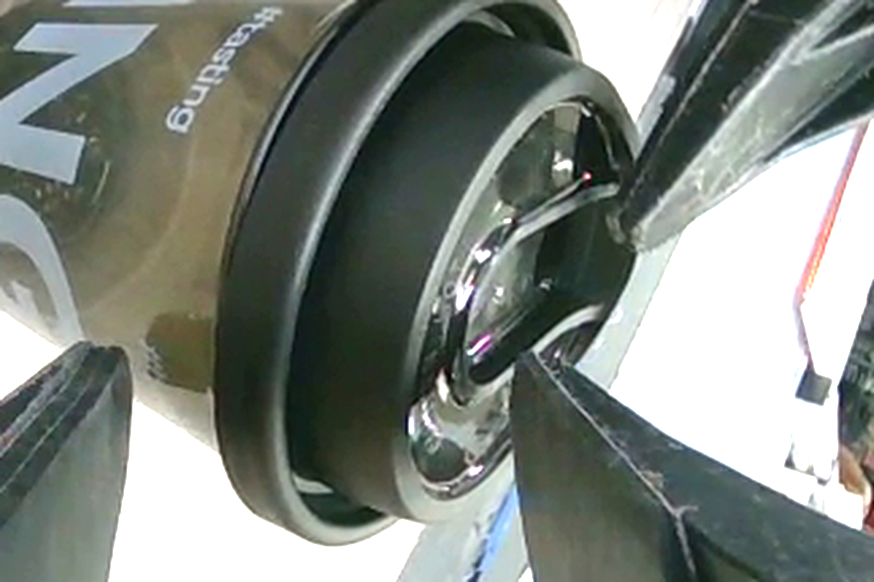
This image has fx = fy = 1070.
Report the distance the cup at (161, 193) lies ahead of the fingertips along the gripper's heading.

15 millimetres

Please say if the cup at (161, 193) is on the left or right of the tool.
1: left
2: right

1

